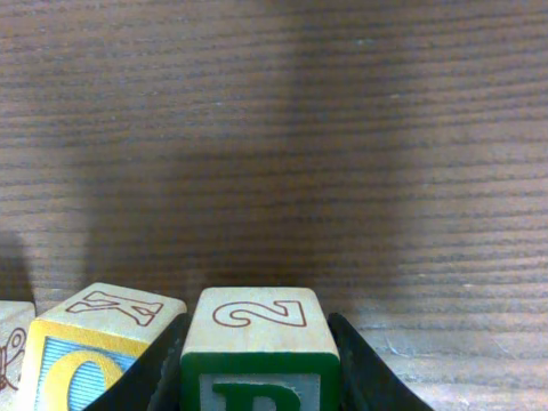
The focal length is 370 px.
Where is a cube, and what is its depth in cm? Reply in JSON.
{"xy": [262, 364], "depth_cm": 6.9}
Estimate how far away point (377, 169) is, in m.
0.106
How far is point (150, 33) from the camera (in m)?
0.106
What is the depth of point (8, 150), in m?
0.110
